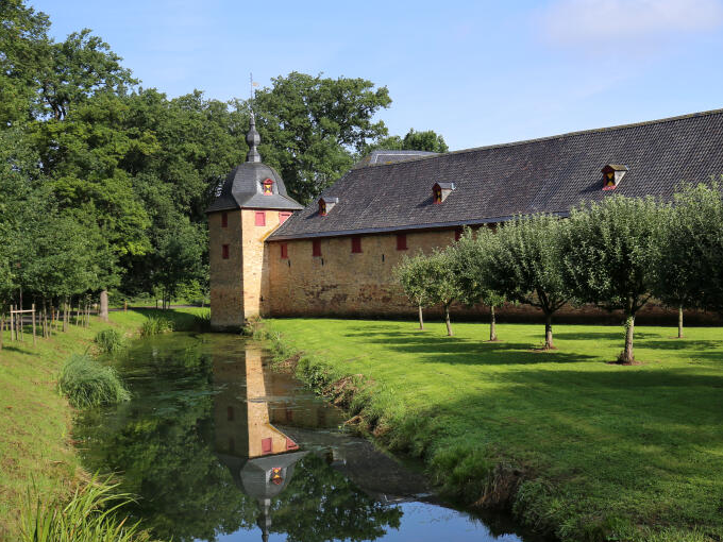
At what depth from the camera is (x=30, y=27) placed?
28241mm

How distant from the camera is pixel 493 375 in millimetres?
14502

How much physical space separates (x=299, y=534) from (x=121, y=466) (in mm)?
3861

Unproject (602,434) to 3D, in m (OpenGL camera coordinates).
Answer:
(3.20, -2.17, -9.45)

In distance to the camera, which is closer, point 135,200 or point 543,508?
point 543,508

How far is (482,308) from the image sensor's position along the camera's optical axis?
29279 millimetres

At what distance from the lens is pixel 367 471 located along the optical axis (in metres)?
10.9

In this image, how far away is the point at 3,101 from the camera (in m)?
22.7

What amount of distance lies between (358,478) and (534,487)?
321cm

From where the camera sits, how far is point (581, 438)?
30.7 feet

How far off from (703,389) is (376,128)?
2084 inches

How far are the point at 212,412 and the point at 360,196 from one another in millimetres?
22265

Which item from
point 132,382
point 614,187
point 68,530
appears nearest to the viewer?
point 68,530

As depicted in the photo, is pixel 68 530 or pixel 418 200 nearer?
pixel 68 530

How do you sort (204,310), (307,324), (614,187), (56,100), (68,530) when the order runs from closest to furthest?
(68,530) → (614,187) → (307,324) → (56,100) → (204,310)

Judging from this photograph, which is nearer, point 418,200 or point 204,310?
point 418,200

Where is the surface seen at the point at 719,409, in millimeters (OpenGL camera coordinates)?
(5241, -2031, -10294)

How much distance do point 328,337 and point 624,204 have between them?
43.1 ft

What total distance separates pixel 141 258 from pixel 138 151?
6.68m

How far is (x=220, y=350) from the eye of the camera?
95.1ft

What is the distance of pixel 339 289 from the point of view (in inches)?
1414

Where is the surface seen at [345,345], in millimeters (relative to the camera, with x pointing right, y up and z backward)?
(-493, -2315, -22534)

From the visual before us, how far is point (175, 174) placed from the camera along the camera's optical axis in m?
46.9
